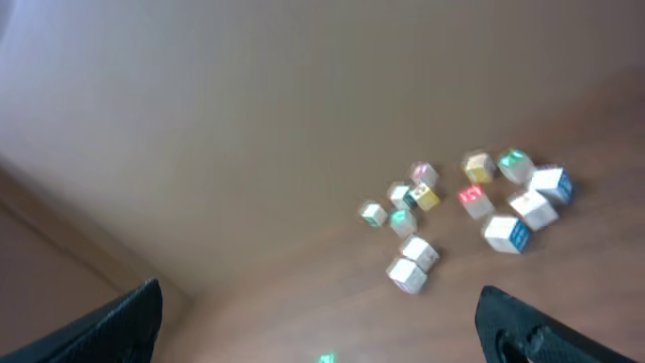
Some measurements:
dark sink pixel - no dark sink in view
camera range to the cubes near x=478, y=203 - 44 cm
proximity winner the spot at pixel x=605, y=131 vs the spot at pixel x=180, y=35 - the spot at pixel x=605, y=131
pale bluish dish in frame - no
